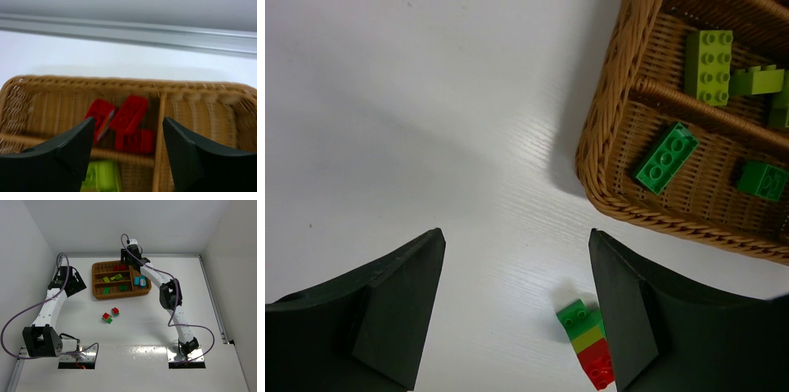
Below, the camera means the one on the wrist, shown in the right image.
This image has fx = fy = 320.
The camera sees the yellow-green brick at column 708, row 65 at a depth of twenty-eight centimetres.
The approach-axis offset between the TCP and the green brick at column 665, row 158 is fourteen centimetres.
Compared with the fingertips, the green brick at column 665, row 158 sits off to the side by fourteen centimetres to the right.
